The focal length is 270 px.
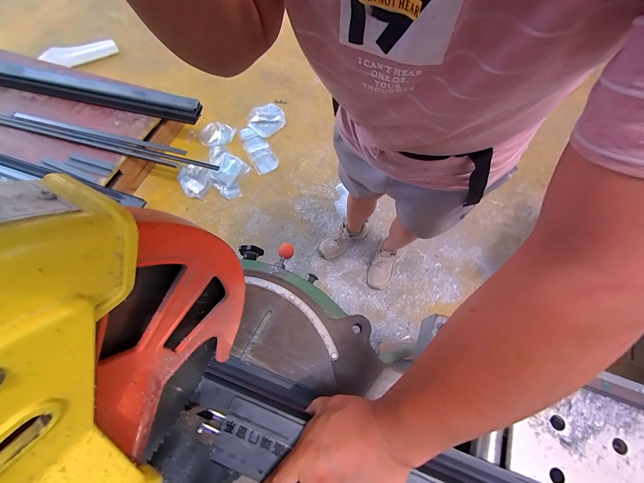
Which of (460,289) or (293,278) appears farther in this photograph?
(460,289)

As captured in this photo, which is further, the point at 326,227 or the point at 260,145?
the point at 260,145

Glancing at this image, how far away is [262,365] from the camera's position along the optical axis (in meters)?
0.425

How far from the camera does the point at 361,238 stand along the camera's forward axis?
1.348 m

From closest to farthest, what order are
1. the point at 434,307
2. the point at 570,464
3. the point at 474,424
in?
the point at 474,424 → the point at 570,464 → the point at 434,307

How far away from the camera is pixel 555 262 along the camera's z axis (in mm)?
166

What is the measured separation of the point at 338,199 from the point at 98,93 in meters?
1.286

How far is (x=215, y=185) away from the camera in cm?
146.1

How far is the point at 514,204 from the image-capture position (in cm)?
141.7

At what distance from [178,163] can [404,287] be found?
136.6 centimetres

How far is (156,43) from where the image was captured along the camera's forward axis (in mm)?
1947

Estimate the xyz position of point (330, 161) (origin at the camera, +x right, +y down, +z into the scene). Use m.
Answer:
(0.051, -0.450, 1.548)

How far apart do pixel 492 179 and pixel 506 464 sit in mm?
438

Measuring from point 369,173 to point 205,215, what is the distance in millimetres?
1065

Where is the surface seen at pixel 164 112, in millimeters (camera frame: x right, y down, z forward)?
(-818, -669, 1431)

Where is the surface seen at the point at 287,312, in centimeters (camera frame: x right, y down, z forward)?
(-5.7, 11.8, 45.3)

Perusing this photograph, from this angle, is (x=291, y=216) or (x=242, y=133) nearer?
(x=291, y=216)

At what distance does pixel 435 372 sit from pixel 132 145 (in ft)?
5.557

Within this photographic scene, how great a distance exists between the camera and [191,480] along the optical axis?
1.103 feet

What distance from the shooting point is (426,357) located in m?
0.239

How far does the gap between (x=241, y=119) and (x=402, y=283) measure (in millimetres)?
1340

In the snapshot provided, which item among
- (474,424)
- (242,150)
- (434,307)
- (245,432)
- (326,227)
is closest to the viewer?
(474,424)

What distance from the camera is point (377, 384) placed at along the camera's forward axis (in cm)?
41.2
